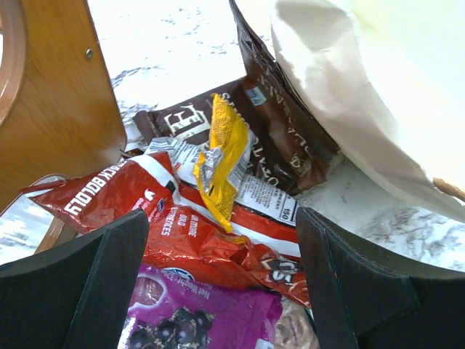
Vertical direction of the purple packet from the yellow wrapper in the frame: down
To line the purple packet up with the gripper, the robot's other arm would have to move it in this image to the right.
